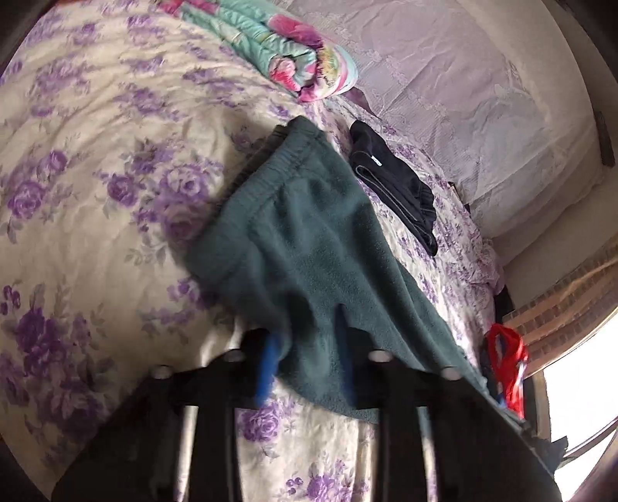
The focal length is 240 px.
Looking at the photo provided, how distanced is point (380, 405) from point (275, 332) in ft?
0.185

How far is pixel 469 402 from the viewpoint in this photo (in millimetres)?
50

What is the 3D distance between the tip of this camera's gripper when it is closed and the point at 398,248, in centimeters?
23.2

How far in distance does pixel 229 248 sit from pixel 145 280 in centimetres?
4.0

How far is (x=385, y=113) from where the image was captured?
0.641 m

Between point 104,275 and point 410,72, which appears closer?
point 104,275

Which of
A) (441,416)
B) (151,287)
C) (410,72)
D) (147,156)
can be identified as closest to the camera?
(441,416)

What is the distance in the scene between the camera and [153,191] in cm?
9.0

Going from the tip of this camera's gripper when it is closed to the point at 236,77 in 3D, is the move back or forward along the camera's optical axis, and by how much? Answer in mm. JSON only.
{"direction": "forward", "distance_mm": 90}

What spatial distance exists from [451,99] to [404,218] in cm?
52.6

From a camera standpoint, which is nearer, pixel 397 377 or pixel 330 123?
pixel 397 377

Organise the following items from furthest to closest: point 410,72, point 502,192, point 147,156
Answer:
point 502,192 > point 410,72 > point 147,156

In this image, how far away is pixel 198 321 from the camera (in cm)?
8.5

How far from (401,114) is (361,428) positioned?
2.628 feet

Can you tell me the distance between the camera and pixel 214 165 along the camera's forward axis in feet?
0.411

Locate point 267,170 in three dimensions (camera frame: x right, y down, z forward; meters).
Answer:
(-0.022, -0.047, 0.127)

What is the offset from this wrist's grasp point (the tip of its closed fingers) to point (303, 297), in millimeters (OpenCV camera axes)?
(-1, -13, -11)

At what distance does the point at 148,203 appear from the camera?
0.281 ft

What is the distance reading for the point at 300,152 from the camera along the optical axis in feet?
0.474

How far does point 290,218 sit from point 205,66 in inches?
8.85

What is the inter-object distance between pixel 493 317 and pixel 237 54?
110.9cm

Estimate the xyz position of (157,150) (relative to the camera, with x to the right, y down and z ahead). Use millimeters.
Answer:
(-82, -56, 102)

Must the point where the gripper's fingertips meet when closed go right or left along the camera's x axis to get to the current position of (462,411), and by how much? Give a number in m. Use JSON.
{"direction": "right", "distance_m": 0.047}

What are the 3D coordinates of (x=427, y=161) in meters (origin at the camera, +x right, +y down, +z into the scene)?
(0.380, -0.291, 0.638)

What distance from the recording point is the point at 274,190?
0.421 ft

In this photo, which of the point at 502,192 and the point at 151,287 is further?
the point at 502,192

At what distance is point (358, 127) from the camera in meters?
0.443
